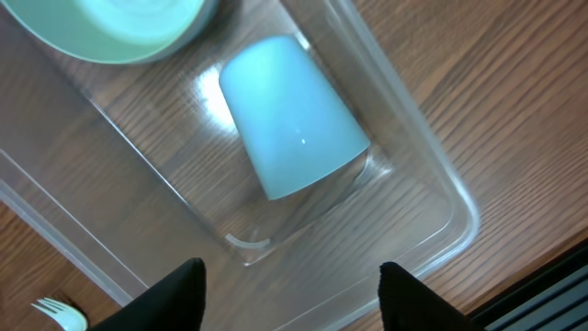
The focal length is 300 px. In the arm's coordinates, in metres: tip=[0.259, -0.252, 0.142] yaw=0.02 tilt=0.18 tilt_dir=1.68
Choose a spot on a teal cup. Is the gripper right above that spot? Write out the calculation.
Teal cup: pixel (303, 134)
Spot straight below the gripper: (295, 189)
Offset right in the picture ~ 0.005 m
Offset up in the picture ~ 0.030 m
Picture right, in the arm's axes = (cos(yaw), sin(yaw)) = (cos(0.02), sin(0.02)) = (1.000, 0.020)
Picture up, in the arm's axes = (-sin(yaw), cos(yaw)) = (-0.020, 1.000)
Move = offset right * picture right + offset up * picture up = 0.005 * (1.000, 0.020) + 0.030 * (-0.020, 1.000) = (0.004, 0.030) m
Goal = tip + move = (0.259, -0.252) + (0.004, 0.030) = (0.263, -0.222) m
Length of the move = sqrt(0.004**2 + 0.030**2) = 0.030 m
Lined up (within 0.02 m)? 0.030 >= 0.02, so no
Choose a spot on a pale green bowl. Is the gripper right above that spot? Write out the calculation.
Pale green bowl: pixel (107, 31)
Spot straight below the gripper: (295, 189)
Offset right in the picture ~ -0.122 m
Offset up in the picture ~ 0.087 m
Picture right, in the arm's axes = (cos(yaw), sin(yaw)) = (cos(0.02), sin(0.02)) = (1.000, 0.020)
Picture up, in the arm's axes = (-sin(yaw), cos(yaw)) = (-0.020, 1.000)
Move = offset right * picture right + offset up * picture up = -0.122 * (1.000, 0.020) + 0.087 * (-0.020, 1.000) = (-0.124, 0.085) m
Goal = tip + move = (0.259, -0.252) + (-0.124, 0.085) = (0.135, -0.167) m
Length of the move = sqrt((-0.124)**2 + 0.085**2) = 0.150 m
Lined up (within 0.02 m)? 0.150 >= 0.02, so no
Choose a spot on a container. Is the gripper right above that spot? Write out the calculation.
Container: pixel (130, 182)
Spot straight below the gripper: (295, 189)
Offset right in the picture ~ -0.141 m
Offset up in the picture ~ -0.026 m (as if seen from straight overhead; perspective puts the point's pixel above the landing spot)
Picture right, in the arm's axes = (cos(yaw), sin(yaw)) = (cos(0.02), sin(0.02)) = (1.000, 0.020)
Picture up, in the arm's axes = (-sin(yaw), cos(yaw)) = (-0.020, 1.000)
Move = offset right * picture right + offset up * picture up = -0.141 * (1.000, 0.020) + (-0.026) * (-0.020, 1.000) = (-0.140, -0.029) m
Goal = tip + move = (0.259, -0.252) + (-0.140, -0.029) = (0.119, -0.281) m
Length of the move = sqrt((-0.140)**2 + (-0.029)**2) = 0.143 m
Lined up (within 0.02 m)? 0.143 >= 0.02, so no
